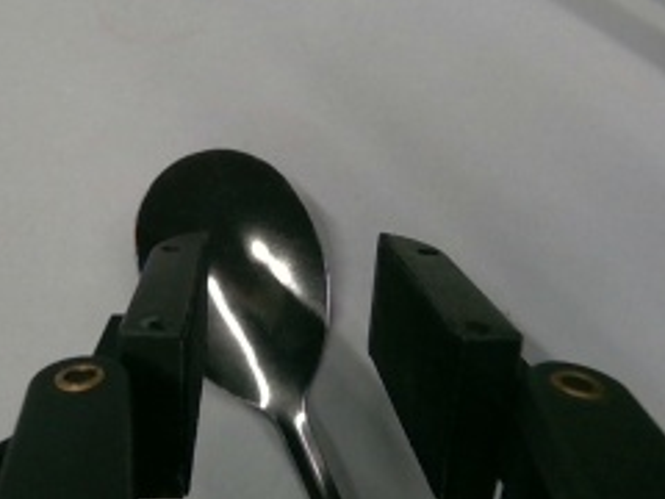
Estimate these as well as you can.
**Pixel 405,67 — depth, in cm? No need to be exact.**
15 cm

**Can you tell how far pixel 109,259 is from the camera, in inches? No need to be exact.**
5 in

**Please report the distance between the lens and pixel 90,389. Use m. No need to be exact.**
0.06 m

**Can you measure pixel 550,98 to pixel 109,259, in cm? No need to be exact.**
11 cm

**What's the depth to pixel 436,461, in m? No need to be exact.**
0.08 m

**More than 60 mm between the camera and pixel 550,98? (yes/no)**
Yes

